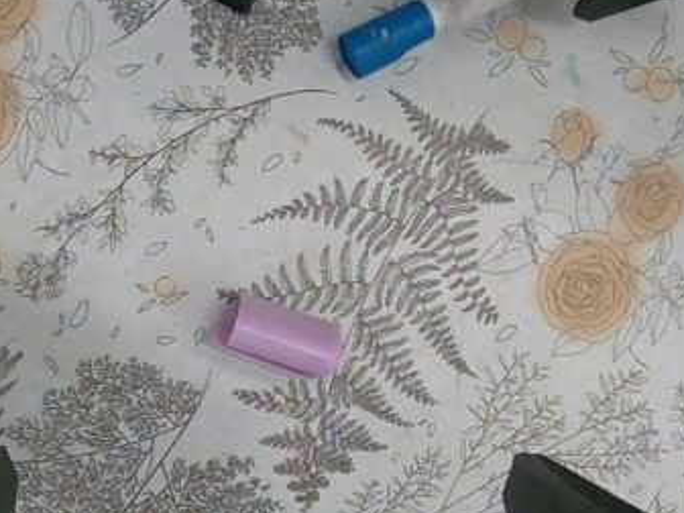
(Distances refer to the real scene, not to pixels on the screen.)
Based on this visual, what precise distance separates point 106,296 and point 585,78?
0.194 meters

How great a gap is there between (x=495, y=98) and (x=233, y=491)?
17.5cm

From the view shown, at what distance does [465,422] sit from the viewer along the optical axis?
33.5cm

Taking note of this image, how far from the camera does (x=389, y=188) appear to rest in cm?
32.8

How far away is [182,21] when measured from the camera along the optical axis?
31.3 centimetres

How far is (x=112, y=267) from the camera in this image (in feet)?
1.017

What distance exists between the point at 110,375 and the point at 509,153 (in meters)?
0.168

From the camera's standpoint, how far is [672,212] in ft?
1.143

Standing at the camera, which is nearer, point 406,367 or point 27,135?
point 27,135

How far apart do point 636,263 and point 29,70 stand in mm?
234

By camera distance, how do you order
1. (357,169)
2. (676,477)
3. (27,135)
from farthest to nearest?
(676,477) > (357,169) > (27,135)

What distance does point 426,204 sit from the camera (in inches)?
13.01

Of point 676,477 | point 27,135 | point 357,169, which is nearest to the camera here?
point 27,135

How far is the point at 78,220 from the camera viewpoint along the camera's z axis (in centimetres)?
30.7

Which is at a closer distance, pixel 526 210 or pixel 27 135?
pixel 27 135

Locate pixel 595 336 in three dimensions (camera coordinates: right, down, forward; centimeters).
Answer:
(9.7, 3.2, 34.4)

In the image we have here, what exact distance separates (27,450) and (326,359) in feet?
0.374

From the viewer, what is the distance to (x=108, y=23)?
0.308m

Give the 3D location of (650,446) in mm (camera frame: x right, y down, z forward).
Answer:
(122, 76, 349)

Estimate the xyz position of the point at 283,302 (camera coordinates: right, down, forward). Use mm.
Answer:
(-22, 17, 321)

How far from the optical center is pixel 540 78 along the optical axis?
13.28 inches

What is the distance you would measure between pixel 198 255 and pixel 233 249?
0.50 inches
